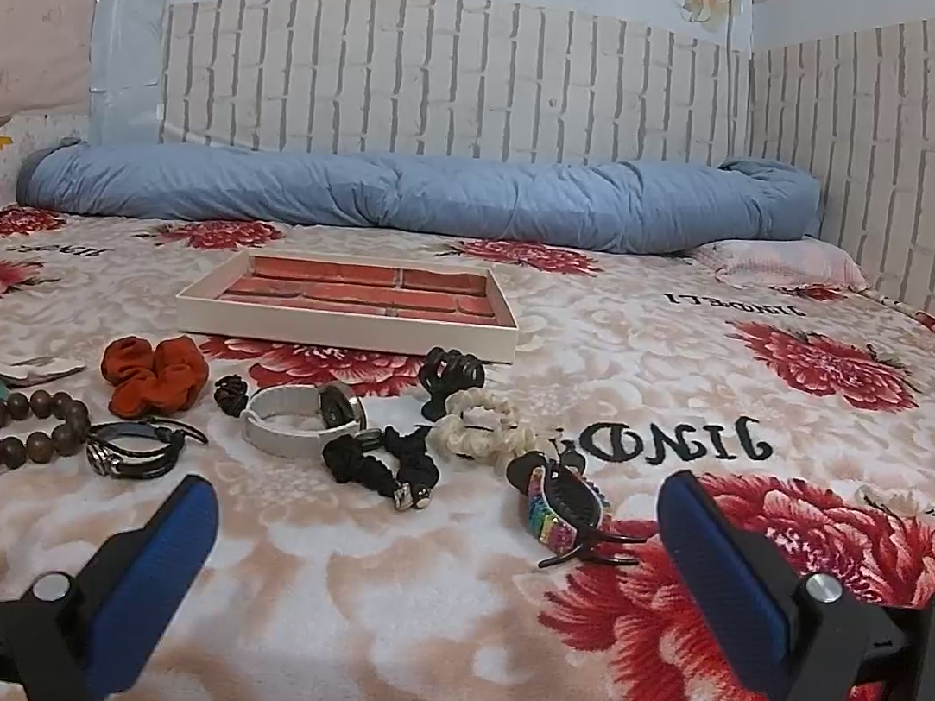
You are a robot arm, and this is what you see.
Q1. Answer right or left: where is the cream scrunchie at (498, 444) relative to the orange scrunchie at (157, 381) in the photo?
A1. right

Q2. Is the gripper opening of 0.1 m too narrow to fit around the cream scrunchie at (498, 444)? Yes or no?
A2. No

